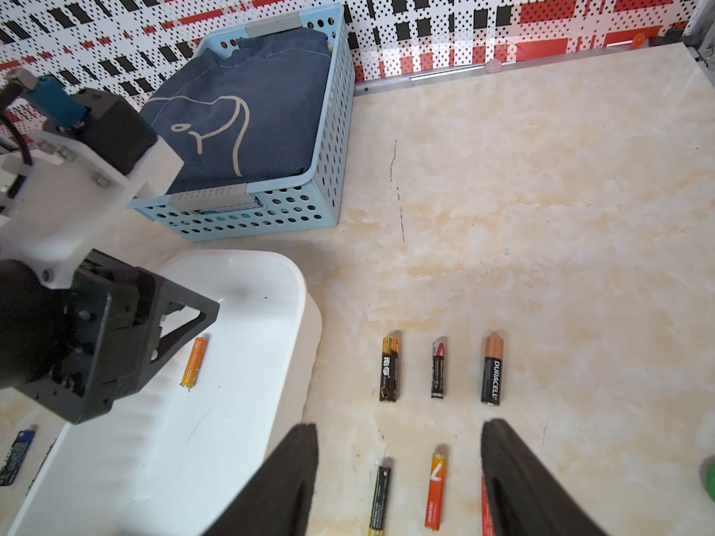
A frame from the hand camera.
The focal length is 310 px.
(1) Quick one: lateral offset from the jaws to the orange battery @ 201,346, in millimetres?
Solution: Left: 195 mm
(2) The light blue perforated basket @ 293,203 — how much sideways and how much up or down to line up, in millimetres?
Solution: Left: 105 mm, then up: 7 mm
(3) How far does the arm still need to advance before the fingertips are even with the light blue perforated basket @ 293,203, in millimetres?
Solution: ~241 mm
(4) Give the horizontal offset in the image from the fingertips to the black-and-copper battery @ 390,342. Report lengths in millimetres.
Solution: Left: 6 mm
(5) How far forward until the jaws are level with the black-and-copper battery @ 390,342, in millimetres?
Solution: ~150 mm
(6) Depth estimate for the orange battery @ 201,346, please. Report lengths in millimetres.
Solution: ~305 mm
